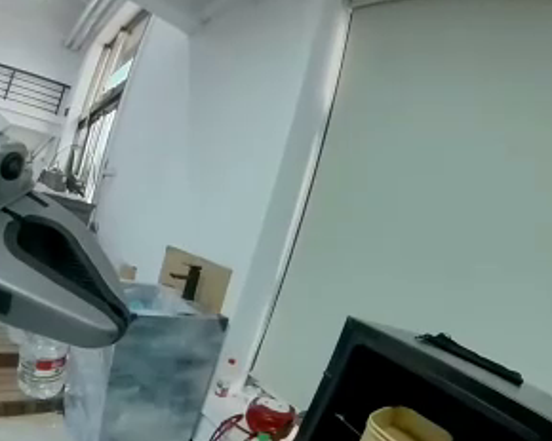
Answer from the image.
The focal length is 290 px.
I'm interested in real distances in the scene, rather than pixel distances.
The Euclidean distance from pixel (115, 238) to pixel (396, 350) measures 2.43 metres.
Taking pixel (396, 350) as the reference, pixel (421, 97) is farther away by 0.84 metres.
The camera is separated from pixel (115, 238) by 2.26 metres.
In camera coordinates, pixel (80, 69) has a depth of 5.11 metres.
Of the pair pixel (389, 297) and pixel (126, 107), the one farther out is pixel (126, 107).
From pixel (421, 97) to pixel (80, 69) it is 6.53 metres.
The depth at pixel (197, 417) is 1.15 metres.
